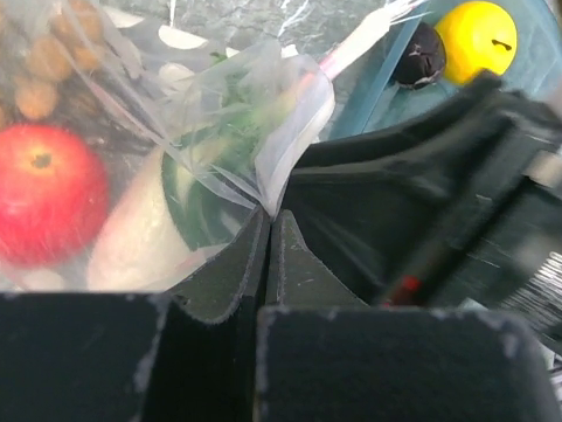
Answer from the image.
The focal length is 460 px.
If this picture were projected onto a translucent screen, which side would the yellow fruit at column 476, row 30 be on for someone watching from behind it: left or right?
a: left
b: right
a
If this photo were rotated a quarter turn anticlockwise, which part would the red apple end up in, top or bottom?
a: top
b: bottom
b
Which direction should the yellow fruit at column 476, row 30 be nudged, right or left, to bring it sideways toward the red apple in the picture?
a: right
b: left
b
If a function returns true when its first argument is nearer the camera, does `check(the yellow fruit at column 476, row 30, the red apple)` return true?
a: yes
b: no
b
If the red apple and the yellow fruit at column 476, row 30 were towed in a line straight toward the camera, would the yellow fruit at column 476, row 30 be in front?
a: no
b: yes
a
If this image were a map with north pointing down, which of the red apple or the yellow fruit at column 476, row 30 would lie further north?
a: the red apple
b: the yellow fruit
a
